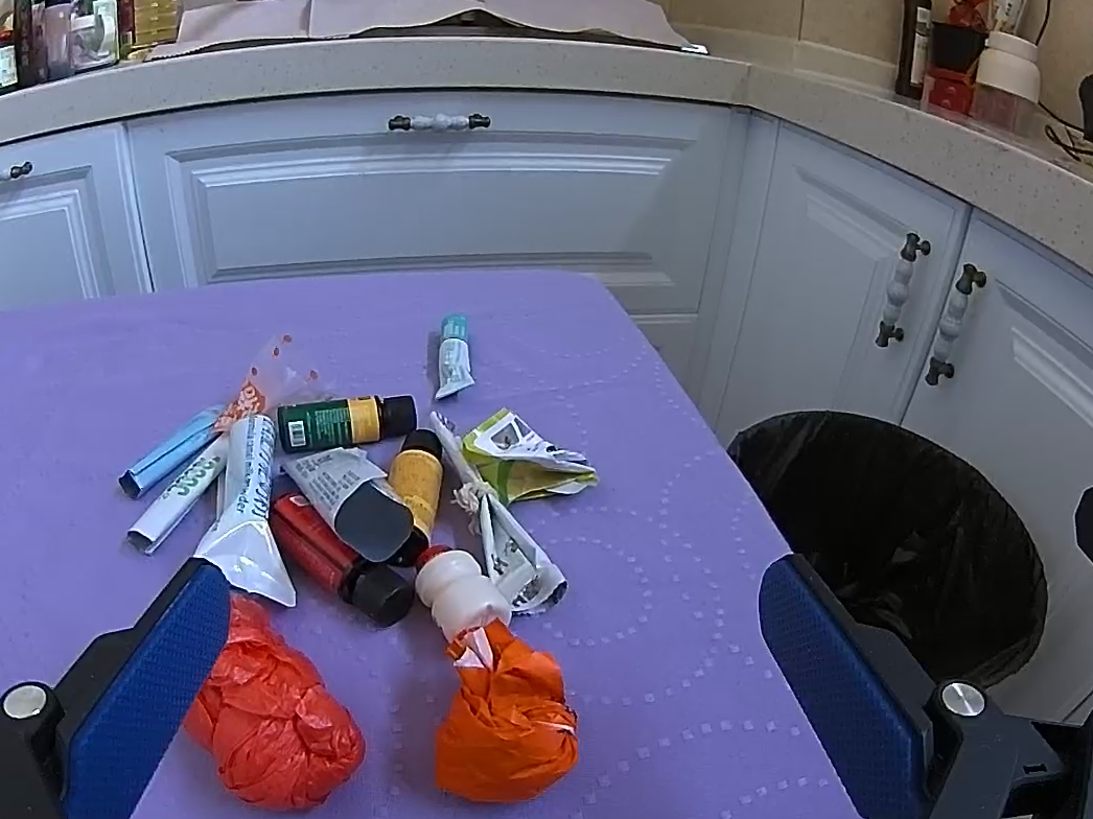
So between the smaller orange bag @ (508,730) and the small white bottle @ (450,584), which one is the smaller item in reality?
the small white bottle
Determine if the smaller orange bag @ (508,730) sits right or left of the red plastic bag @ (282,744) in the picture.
right
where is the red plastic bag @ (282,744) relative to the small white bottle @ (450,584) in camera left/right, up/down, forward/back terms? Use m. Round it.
0.04 m left; 0.03 m down; 0.07 m back
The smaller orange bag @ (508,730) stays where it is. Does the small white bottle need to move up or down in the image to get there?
down
